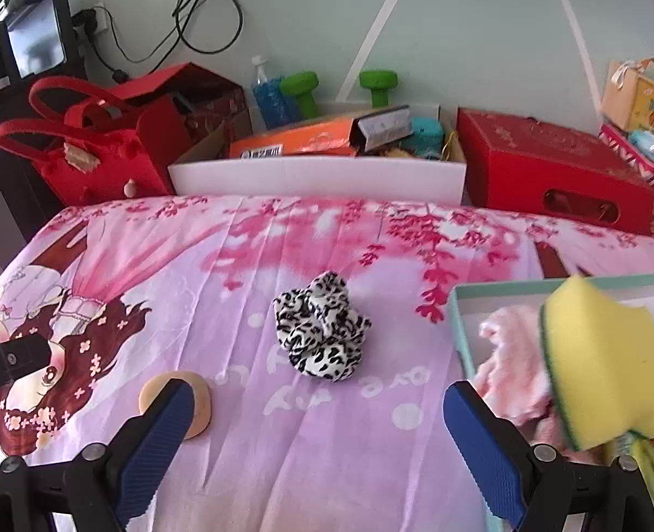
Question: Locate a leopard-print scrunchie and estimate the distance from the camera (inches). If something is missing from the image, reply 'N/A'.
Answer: (321, 334), 8.0 inches

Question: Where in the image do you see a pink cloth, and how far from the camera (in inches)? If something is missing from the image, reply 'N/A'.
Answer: (509, 367), 5.7 inches

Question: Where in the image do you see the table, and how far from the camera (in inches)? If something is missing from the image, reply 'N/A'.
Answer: (310, 449), 6.8 inches

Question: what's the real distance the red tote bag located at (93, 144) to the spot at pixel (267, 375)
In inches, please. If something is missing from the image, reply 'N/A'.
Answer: 15.7

